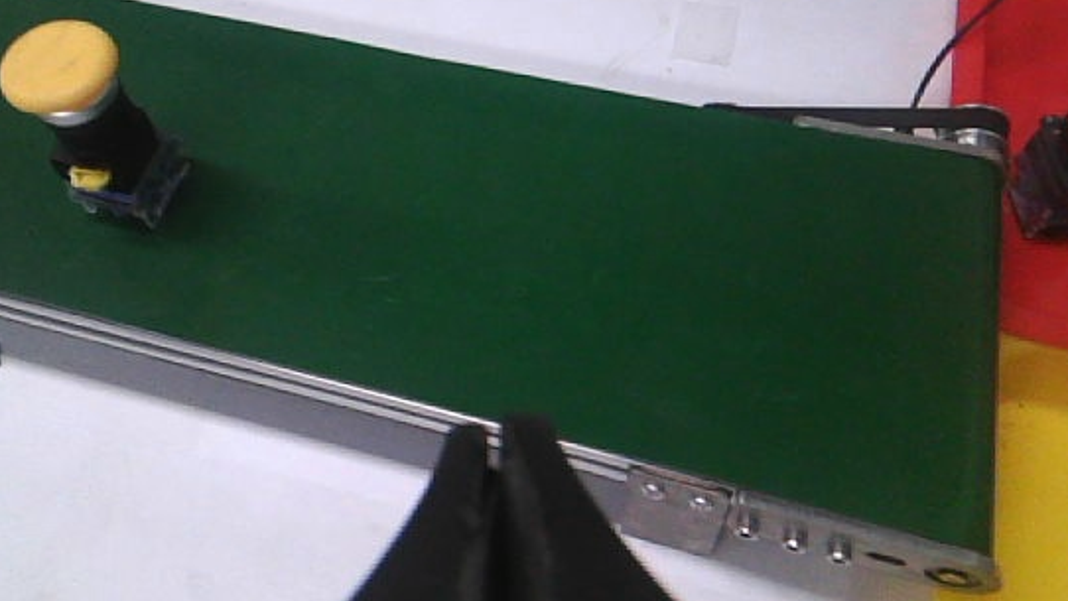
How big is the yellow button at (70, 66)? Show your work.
Actual size ≈ 3.7 cm
Edges: (0, 66), (117, 66)
Size in pixels = 117 - 0 = 117 px
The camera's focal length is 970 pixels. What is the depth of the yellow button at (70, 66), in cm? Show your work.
Depth = focal length · actual size / size in pixels = 970 · 3.7 / 117 = 30.7 cm
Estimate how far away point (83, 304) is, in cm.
35.3
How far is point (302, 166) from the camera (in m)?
0.38
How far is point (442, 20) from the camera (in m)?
0.52
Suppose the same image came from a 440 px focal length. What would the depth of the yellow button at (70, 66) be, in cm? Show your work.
Depth = focal length · actual size / size in pixels = 440 · 3.7 / 117 = 13.9 cm
